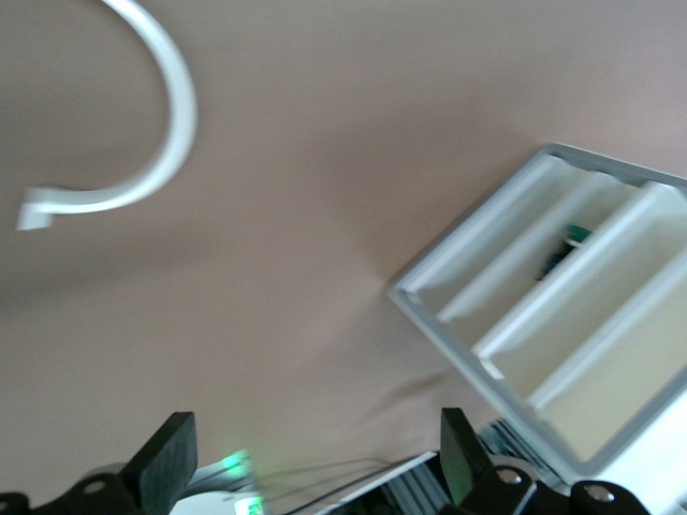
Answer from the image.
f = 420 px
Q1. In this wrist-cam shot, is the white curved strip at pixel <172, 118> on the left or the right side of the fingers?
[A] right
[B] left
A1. [B]

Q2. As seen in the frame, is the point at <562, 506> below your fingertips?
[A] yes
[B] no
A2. [A]

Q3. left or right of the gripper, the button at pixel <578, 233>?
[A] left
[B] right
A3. [B]

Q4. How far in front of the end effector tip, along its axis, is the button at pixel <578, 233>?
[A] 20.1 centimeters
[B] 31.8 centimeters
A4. [B]

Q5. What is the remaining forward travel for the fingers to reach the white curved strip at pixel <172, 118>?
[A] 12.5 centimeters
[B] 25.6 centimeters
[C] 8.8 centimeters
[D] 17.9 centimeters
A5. [D]

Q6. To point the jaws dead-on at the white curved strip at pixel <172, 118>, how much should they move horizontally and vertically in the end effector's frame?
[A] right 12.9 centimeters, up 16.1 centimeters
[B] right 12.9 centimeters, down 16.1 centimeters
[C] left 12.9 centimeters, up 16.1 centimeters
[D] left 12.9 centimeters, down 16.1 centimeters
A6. [C]

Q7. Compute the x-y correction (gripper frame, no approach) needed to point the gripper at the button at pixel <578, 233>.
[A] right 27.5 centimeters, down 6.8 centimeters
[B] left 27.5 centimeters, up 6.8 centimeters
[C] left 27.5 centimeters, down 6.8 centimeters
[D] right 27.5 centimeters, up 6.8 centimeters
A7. [D]

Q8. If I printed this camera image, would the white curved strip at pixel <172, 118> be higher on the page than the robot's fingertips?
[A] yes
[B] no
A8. [A]

